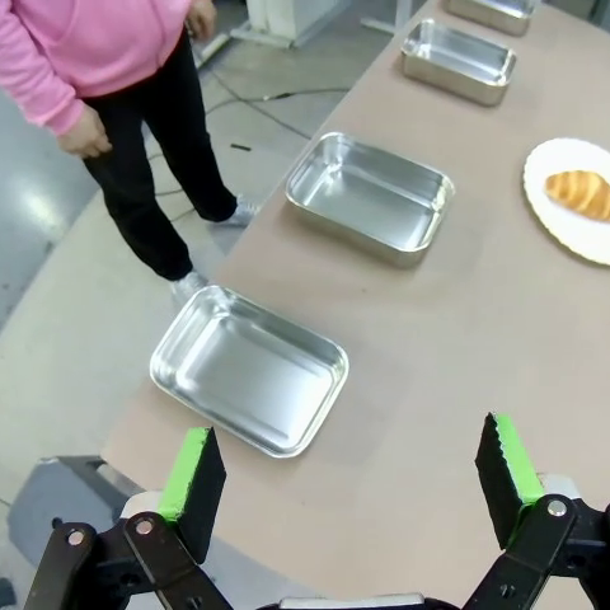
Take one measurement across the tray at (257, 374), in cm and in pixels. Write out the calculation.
Actual span ≈ 13.2 cm
Edges: (217, 424), (278, 316)
Span in the image = √((278 - 217)² + (424 - 316)²) = 124 px
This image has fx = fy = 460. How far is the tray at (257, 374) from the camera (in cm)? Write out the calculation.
Depth = focal length × actual span / span in the image = 460 × 13.2 / 124 = 49.0 cm
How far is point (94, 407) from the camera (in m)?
1.436
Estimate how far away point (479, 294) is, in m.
0.531
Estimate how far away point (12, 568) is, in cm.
121.2
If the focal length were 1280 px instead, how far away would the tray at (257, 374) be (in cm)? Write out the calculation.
Depth = focal length × actual span / span in the image = 1280 × 13.2 / 124 = 136.3 cm
